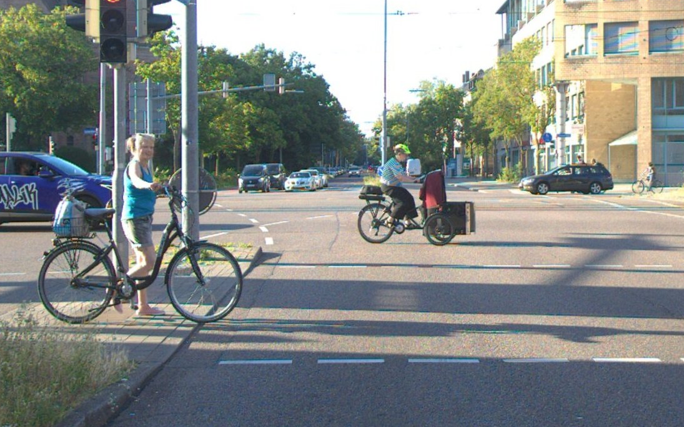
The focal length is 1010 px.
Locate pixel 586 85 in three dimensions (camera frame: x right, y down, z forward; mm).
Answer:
(18667, -9300, 75672)

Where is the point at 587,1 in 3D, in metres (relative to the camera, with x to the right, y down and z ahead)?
(16.24, -13.34, 65.28)

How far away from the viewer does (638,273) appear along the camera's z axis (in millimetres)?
12680

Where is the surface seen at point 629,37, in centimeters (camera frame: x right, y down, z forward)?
(1877, -1092, 6445)

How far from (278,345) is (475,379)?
192cm

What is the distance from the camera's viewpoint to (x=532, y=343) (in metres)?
8.25

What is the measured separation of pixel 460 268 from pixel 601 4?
55473 mm

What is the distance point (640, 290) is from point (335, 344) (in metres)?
4.49

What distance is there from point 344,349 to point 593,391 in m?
2.25

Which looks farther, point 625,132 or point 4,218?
point 625,132

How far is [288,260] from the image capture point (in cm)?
1463

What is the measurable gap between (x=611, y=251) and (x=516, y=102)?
6219 centimetres

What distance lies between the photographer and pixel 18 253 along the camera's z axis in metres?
17.3

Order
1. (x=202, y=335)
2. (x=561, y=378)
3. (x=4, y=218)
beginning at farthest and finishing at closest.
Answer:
(x=4, y=218) → (x=202, y=335) → (x=561, y=378)

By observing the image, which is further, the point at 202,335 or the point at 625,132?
the point at 625,132

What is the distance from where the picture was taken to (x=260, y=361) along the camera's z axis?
7653 mm

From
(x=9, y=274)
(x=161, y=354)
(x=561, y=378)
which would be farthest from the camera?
(x=9, y=274)

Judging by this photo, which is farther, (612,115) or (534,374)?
(612,115)

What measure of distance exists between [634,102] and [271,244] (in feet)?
208

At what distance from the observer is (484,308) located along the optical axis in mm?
9955

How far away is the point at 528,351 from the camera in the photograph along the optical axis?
313 inches

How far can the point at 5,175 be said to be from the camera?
73.1 ft

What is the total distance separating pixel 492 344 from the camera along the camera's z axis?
830cm
